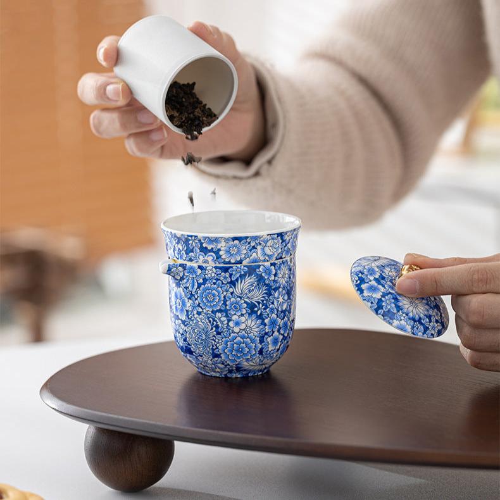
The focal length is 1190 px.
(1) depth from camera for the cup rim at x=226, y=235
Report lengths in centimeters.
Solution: About 72.7 centimeters
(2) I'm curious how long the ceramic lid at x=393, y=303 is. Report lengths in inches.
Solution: About 2.7 inches
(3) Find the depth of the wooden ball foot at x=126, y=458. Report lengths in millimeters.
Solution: About 704 millimeters
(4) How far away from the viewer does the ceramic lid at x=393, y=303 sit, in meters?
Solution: About 0.736 meters
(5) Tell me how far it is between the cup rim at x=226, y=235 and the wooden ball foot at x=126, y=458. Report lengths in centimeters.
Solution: About 14.6 centimeters
